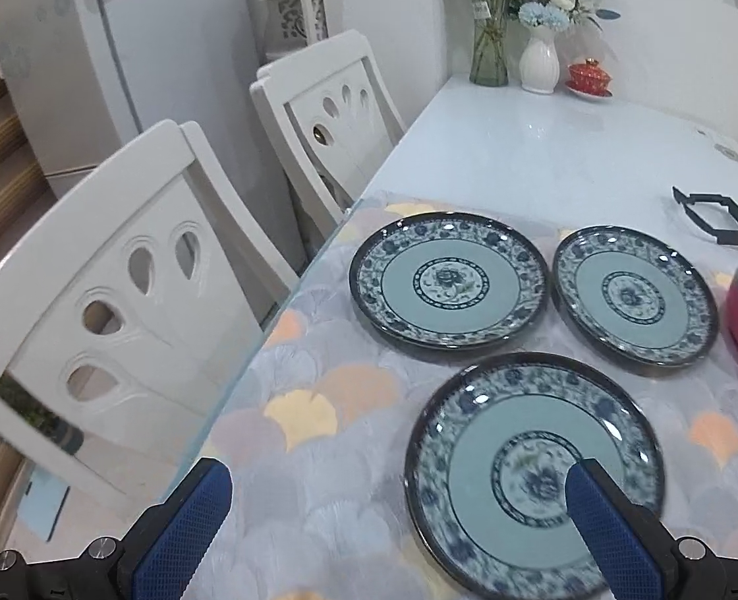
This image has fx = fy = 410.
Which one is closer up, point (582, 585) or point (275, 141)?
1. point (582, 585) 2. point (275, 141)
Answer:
1
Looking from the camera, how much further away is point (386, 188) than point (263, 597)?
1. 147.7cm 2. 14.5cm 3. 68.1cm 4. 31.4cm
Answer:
4
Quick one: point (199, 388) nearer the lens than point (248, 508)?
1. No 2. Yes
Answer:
1
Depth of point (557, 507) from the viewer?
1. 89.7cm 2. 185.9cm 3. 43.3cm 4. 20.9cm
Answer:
4
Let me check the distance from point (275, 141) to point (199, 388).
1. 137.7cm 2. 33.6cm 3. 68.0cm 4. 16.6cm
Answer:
2
